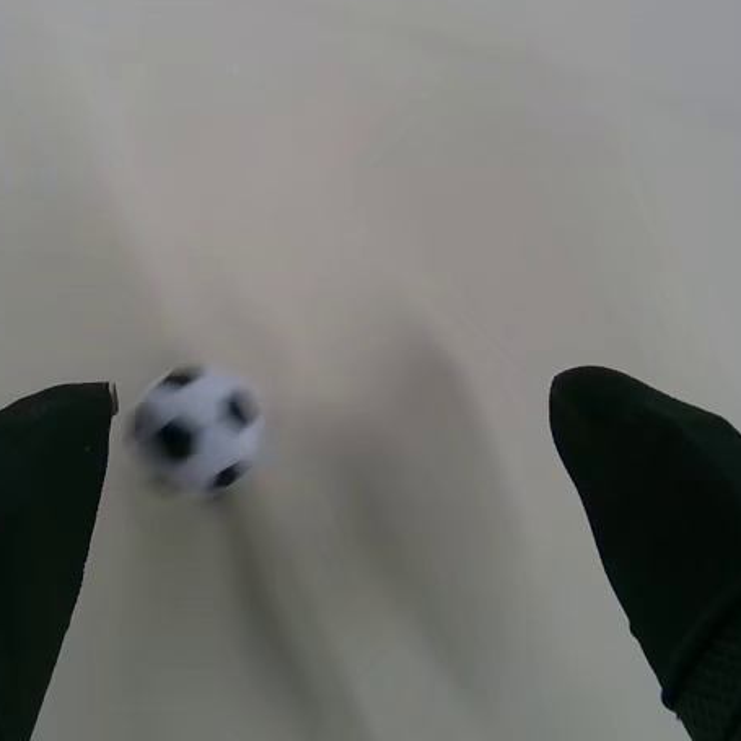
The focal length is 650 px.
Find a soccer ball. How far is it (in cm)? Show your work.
Location: (199, 429)
Edges: (166, 377), (234, 484)
Span in the image = √((234 − 166)² + (484 − 377)²) = 127 px
Real span ≈ 2.2 cm
Distance = focal length × real span ÷ span in the image = 650 × 2.2 ÷ 127 = 11.3 cm
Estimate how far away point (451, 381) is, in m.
0.127
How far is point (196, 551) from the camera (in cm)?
10.8
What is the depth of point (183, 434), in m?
0.106
